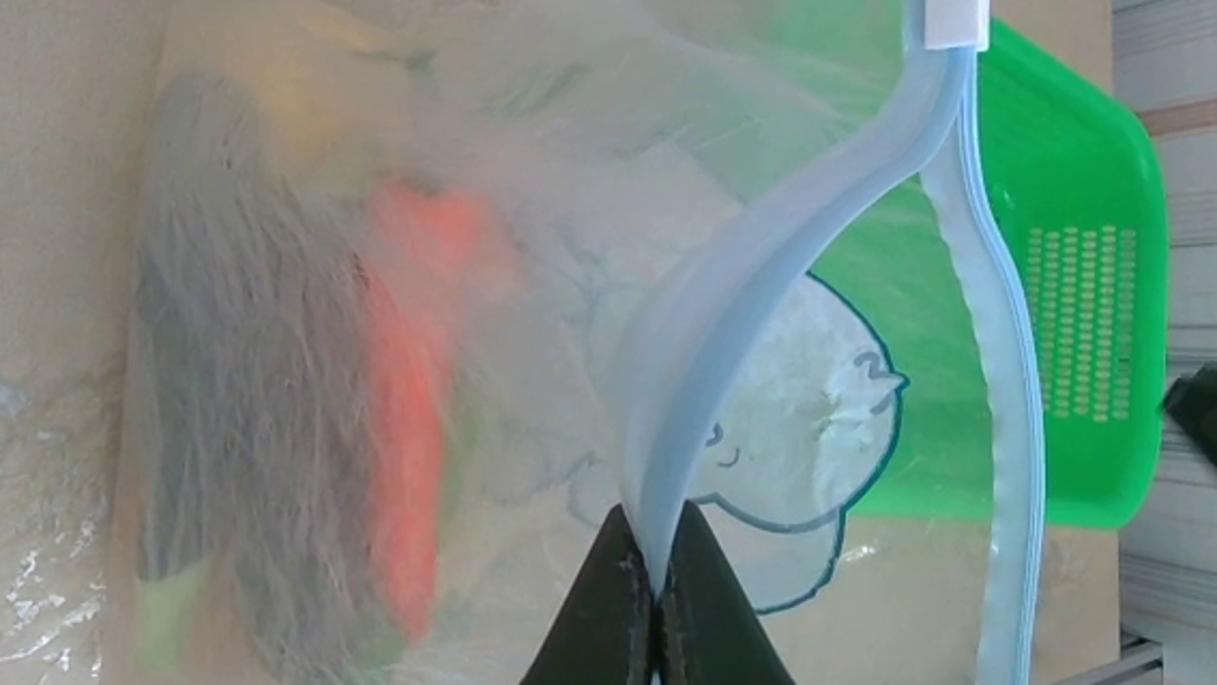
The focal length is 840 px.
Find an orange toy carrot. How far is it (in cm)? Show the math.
Pixel: (441, 252)
Edge pixels: (386, 598), (448, 194)
Size in pixels = √((448 - 386)² + (598 - 194)²) = 409 px
Physical size ≈ 16.2 cm
Depth = focal length × physical size / size in pixels = 840 × 16.2 / 409 = 33.3 cm
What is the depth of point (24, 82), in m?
0.278
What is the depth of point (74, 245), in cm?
28.4
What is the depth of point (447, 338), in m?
0.344
